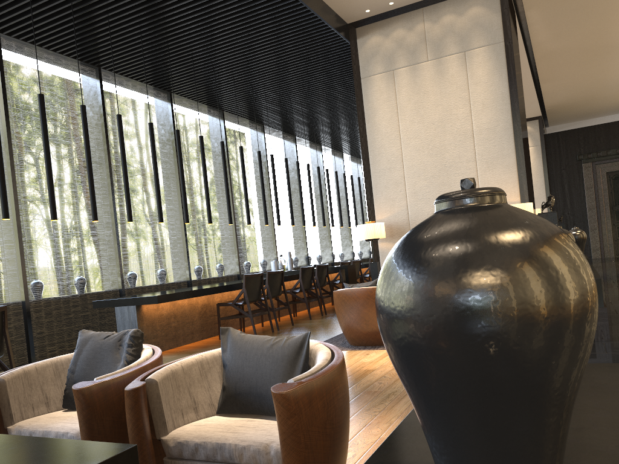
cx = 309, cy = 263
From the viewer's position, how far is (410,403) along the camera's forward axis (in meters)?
3.19

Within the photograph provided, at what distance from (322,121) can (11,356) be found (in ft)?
29.8

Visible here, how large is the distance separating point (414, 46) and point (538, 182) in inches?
356

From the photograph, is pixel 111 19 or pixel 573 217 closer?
pixel 111 19

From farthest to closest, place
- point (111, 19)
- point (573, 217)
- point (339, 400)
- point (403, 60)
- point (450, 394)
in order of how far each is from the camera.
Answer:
point (573, 217) > point (403, 60) > point (111, 19) > point (339, 400) > point (450, 394)

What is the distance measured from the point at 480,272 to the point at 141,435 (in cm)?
155

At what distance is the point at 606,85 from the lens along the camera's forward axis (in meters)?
13.0

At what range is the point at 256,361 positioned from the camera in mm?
2038

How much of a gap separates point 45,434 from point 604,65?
12.8 meters

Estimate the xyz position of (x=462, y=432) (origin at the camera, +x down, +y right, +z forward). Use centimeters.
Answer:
(23, 20, 71)

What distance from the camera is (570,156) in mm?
17070

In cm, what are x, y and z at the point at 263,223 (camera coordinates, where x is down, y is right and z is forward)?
(-89, -100, 1171)

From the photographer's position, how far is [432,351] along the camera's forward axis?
69 centimetres

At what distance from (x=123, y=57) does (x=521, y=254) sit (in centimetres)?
779

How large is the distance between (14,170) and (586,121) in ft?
53.9

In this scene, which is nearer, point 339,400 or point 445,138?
point 339,400

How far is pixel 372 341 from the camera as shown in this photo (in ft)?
17.3

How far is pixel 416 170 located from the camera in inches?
286

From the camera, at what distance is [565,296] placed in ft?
2.16

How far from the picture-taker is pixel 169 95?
351 inches

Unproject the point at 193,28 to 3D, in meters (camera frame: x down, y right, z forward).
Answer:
(-2.94, -1.45, 6.69)

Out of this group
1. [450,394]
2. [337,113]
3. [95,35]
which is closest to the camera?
[450,394]

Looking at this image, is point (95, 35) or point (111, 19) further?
point (95, 35)
